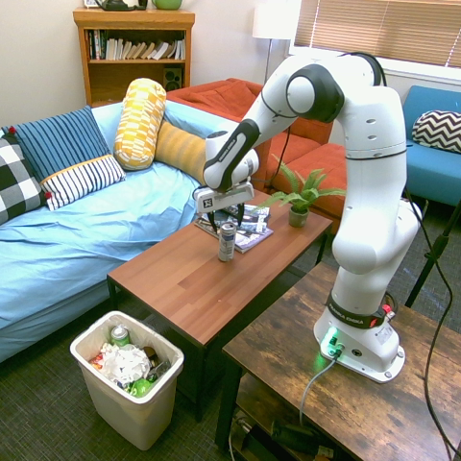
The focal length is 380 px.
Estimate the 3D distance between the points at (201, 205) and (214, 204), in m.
0.05
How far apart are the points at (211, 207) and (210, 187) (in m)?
0.18
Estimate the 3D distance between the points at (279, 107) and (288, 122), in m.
0.06
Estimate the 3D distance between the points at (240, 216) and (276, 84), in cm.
54.6
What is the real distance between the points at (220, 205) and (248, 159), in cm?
21.9
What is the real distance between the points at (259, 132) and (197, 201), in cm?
37.5
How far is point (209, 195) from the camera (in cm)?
123.7
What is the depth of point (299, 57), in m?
0.82
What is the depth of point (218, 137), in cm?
112.7
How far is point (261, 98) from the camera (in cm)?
90.1
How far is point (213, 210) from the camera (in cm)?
127.9
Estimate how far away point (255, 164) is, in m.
1.11
